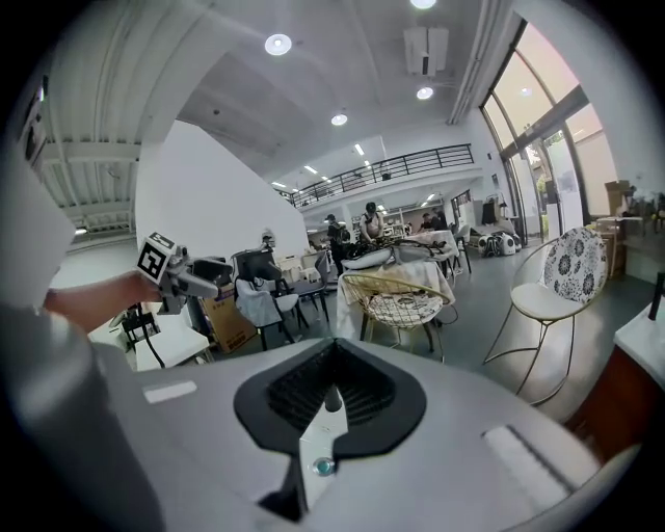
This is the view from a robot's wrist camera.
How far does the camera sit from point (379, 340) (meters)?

Approximately 1.23 m

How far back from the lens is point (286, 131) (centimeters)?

Approximately 471 cm

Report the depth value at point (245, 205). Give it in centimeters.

Approximately 275 cm

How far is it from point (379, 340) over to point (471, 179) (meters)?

Approximately 5.94 m

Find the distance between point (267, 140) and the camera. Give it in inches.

Approximately 194 in

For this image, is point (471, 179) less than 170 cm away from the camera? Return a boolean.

False

